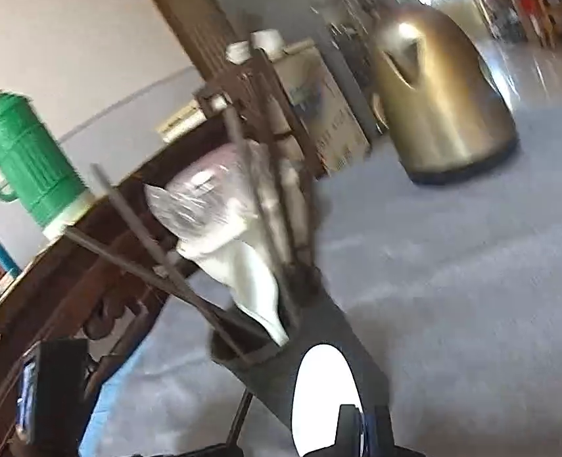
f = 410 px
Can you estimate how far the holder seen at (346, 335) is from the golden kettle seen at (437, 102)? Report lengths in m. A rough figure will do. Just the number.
0.29
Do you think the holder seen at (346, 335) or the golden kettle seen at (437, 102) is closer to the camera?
holder
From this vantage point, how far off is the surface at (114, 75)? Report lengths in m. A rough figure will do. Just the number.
1.88
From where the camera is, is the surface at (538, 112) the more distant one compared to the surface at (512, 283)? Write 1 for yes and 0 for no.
1
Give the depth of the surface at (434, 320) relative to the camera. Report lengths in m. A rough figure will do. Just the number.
0.28
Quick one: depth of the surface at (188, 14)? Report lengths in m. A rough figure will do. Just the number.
2.46
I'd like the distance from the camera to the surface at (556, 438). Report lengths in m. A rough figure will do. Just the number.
0.15
